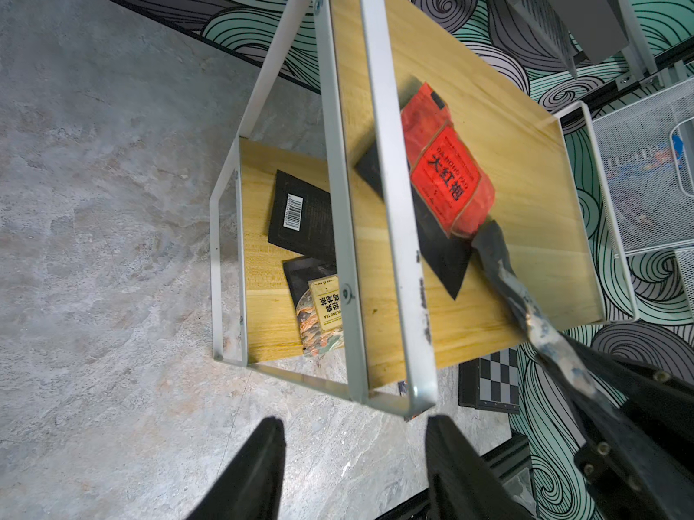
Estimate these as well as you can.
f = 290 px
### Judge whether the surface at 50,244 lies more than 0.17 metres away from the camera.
yes

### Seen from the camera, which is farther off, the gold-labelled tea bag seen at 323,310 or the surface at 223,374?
surface at 223,374

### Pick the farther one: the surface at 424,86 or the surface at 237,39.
surface at 237,39

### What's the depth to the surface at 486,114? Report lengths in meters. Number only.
0.208

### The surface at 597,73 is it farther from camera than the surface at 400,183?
yes

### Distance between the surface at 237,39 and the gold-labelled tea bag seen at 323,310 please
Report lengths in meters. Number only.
0.447

